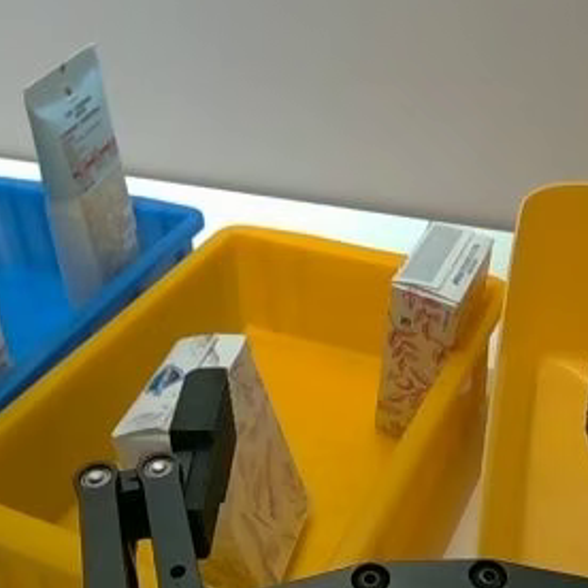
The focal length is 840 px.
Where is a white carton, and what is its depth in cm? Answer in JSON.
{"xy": [439, 282], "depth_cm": 38.9}
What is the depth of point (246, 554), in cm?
33.8
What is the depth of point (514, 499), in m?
0.41
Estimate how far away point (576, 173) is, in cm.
61.4
